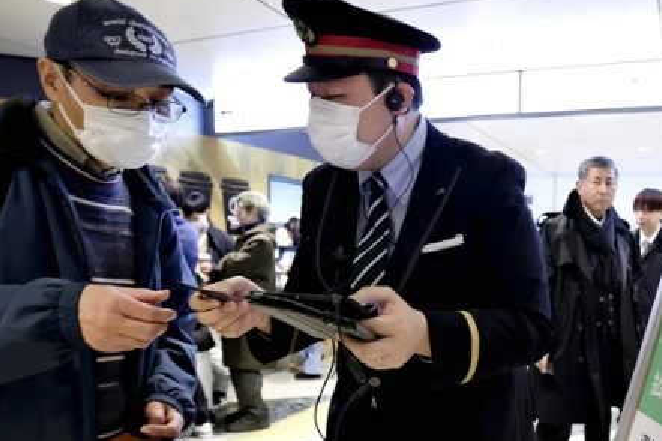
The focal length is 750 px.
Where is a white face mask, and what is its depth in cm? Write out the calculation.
Location: (117, 134)
Edge pixels: (59, 111), (158, 150)
Span in pixels = √((158 − 59)² + (150 − 111)²) = 106 px
Real span ≈ 16.4 cm
Distance = focal length × real span / span in pixels = 750 × 16.4 / 106 = 116.0 cm
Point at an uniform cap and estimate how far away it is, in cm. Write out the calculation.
Location: (352, 39)
Edge pixels: (294, 29), (437, 50)
Span in pixels = √((437 − 294)² + (50 − 29)²) = 145 px
Real span ≈ 21.8 cm
Distance = focal length × real span / span in pixels = 750 × 21.8 / 145 = 112.8 cm
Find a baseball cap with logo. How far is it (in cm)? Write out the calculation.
Location: (114, 45)
Edge pixels: (51, 18), (206, 101)
Span in pixels = √((206 − 51)² + (101 − 18)²) = 176 px
Real span ≈ 26.1 cm
Distance = focal length × real span / span in pixels = 750 × 26.1 / 176 = 111.2 cm
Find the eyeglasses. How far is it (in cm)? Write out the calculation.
Location: (134, 102)
Edge pixels: (63, 68), (180, 117)
Span in pixels = √((180 − 63)² + (117 − 68)²) = 127 px
Real span ≈ 19.9 cm
Distance = focal length × real span / span in pixels = 750 × 19.9 / 127 = 117.5 cm
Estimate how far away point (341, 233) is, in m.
1.27
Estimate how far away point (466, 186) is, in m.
1.15
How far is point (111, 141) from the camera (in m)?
1.16
